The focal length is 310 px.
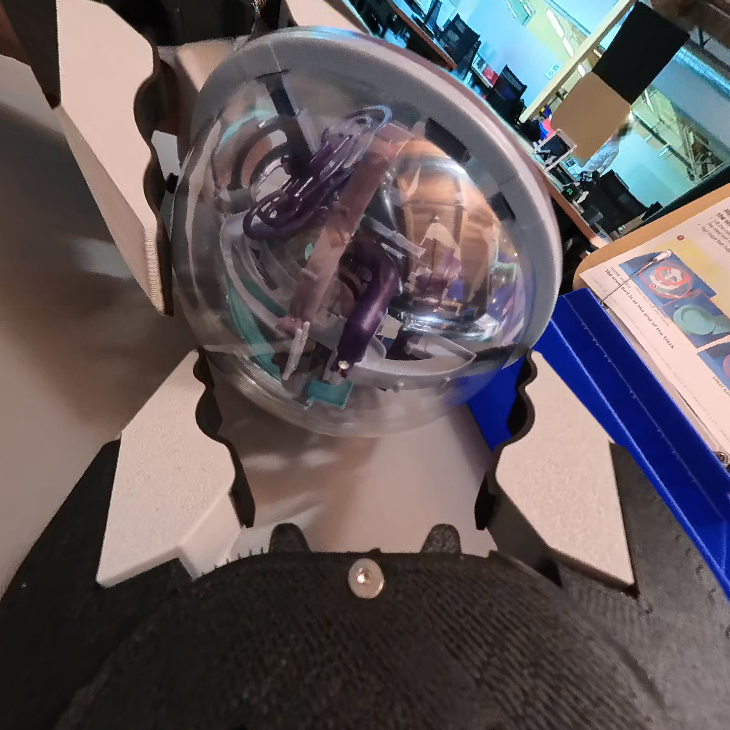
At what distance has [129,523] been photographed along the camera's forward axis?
0.06m

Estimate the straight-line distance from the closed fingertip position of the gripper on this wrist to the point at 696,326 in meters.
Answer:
0.42

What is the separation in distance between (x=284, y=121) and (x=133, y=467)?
9.8 centimetres

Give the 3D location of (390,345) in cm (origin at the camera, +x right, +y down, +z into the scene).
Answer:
(0.8, -0.6, 9.5)

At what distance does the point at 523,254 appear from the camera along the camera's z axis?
0.09 metres

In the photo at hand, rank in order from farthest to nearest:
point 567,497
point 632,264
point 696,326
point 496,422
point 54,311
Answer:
point 632,264 > point 696,326 > point 496,422 > point 54,311 > point 567,497

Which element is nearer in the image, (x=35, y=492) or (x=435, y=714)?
(x=435, y=714)

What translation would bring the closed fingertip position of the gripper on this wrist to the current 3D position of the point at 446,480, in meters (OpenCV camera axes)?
(0.061, 0.101, 0.077)

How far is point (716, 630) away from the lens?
0.155 feet

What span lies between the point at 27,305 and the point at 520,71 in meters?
6.99

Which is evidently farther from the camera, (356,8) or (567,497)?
(356,8)

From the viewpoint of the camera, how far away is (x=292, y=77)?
0.270 feet

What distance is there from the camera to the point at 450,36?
10.359 ft

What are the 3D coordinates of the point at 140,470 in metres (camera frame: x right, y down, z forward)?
(-0.052, 0.024, 0.071)

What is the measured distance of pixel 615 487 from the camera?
68 mm

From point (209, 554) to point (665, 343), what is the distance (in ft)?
1.54

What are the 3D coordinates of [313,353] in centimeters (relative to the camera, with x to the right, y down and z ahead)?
(-1.6, -0.4, 9.6)

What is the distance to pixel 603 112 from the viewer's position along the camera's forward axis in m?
1.44

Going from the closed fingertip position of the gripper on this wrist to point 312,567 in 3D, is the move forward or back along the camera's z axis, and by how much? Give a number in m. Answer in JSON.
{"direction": "back", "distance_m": 0.102}

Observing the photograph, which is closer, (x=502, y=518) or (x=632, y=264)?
(x=502, y=518)

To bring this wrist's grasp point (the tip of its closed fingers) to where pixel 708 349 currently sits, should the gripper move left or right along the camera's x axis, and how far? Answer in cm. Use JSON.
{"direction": "right", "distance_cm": 37.5}

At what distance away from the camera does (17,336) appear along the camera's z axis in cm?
13.2

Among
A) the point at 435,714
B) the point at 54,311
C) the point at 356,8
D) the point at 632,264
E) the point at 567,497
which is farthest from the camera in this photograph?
the point at 356,8

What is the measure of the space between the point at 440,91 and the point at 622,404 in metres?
0.41

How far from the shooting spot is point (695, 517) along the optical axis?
30.7 cm

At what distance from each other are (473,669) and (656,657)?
29 millimetres

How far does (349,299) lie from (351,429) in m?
0.05
